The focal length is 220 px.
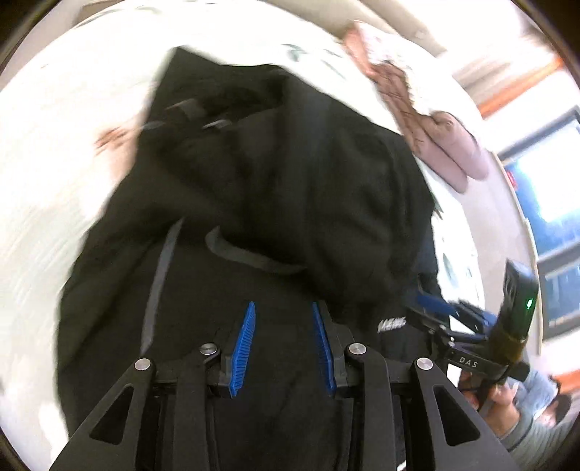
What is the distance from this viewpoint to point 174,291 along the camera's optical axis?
0.154m

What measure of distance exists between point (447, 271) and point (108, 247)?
683 mm

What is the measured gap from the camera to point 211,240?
0.180m

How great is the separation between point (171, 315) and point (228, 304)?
1.85 inches

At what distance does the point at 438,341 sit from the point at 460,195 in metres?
1.311

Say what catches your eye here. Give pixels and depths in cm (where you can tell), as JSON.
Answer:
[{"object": "black garment", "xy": [290, 174]}, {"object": "bed", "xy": [54, 152]}, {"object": "pink quilted garment", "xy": [446, 145], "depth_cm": 58.7}]

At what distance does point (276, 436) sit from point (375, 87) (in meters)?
1.196

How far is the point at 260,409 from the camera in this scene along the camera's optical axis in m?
0.145

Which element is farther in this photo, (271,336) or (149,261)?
(271,336)

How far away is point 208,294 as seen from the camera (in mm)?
167

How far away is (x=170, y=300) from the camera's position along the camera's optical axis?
15.0cm

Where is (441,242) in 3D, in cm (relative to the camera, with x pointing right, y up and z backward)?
(44.2, 1.4, -53.2)

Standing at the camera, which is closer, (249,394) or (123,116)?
(249,394)

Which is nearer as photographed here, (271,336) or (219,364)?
(219,364)

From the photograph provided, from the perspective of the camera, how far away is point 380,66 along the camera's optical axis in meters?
0.741

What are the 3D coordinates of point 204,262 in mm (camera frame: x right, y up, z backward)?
(-67, -12, -175)

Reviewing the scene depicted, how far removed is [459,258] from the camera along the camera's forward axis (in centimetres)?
61.3

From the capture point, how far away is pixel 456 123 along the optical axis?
0.533 metres
